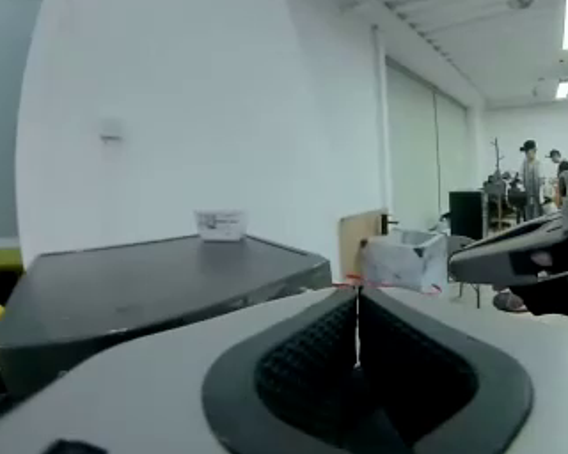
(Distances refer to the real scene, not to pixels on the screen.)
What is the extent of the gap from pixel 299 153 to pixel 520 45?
3.972m

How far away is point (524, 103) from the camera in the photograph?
11.164 feet

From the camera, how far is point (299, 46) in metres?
1.487

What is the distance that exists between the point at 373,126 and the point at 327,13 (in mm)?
1036

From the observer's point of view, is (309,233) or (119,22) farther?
(309,233)

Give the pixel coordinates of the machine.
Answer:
[149, 293]

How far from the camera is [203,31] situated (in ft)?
3.711

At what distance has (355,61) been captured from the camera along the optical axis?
1.828m

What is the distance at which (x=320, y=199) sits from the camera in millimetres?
1847

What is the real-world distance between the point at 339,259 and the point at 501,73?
4.940 meters

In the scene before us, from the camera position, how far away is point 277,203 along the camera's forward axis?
1.634 m

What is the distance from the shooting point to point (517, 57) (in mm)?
2674

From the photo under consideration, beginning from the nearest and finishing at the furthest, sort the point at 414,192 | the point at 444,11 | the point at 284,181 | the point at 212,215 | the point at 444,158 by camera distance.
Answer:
1. the point at 212,215
2. the point at 284,181
3. the point at 444,11
4. the point at 414,192
5. the point at 444,158

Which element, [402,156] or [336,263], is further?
[402,156]

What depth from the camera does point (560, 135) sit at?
305.3 centimetres

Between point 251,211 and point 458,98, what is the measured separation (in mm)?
4433

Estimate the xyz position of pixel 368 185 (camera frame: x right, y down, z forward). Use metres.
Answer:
(0.705, -0.338, 2.164)

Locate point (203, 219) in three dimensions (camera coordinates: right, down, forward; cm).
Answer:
(-24.3, -2.0, 83.2)
